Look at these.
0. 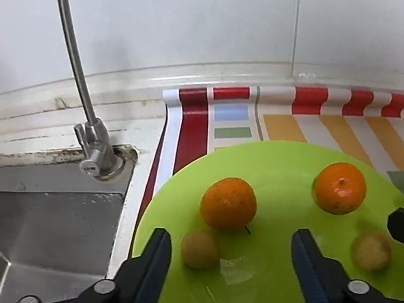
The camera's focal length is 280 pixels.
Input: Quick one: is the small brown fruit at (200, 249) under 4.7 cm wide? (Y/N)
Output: Y
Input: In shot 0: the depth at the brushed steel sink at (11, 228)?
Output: Roughly 22.2 cm
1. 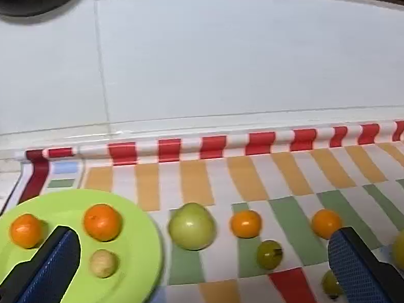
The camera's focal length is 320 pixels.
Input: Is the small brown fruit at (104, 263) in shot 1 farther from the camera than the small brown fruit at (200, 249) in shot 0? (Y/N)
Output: Y
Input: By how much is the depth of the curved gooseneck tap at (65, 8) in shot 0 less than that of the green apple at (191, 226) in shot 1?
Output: 13.8 cm
